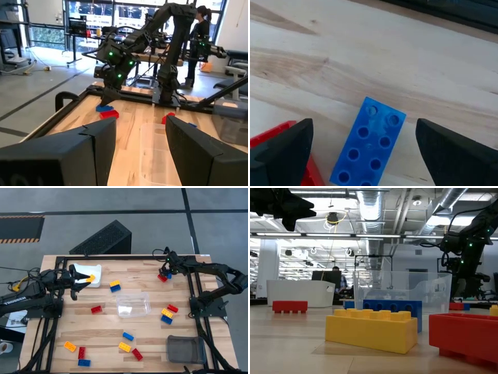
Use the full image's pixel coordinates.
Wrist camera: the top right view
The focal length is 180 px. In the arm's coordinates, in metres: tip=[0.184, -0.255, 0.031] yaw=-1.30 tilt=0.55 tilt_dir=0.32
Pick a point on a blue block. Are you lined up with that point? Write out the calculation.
Blue block: pixel (369, 146)
Going straight down, the gripper lands at: (364, 127)
Offset right in the image ≈ 0.004 m
Offset up in the image ≈ -0.013 m
Image right, in the arm's axes = (cos(yaw), sin(yaw)) = (cos(-1.30), sin(-1.30)) = (0.267, -0.964)
Image up, in the arm's axes = (-sin(yaw), cos(yaw)) = (0.964, 0.267)
Move = offset right × image right + offset up × image up = 0.004 × (0.267, -0.964) + (-0.013) × (0.964, 0.267) = (-0.011, -0.007) m
Target = tip + move = (0.184, -0.255) + (-0.011, -0.007) = (0.173, -0.262) m
Distance to move = √((-0.011)² + (-0.007)²) = 0.013 m
Lined up (within 0.02 m)? 0.013 < 0.02, so yes
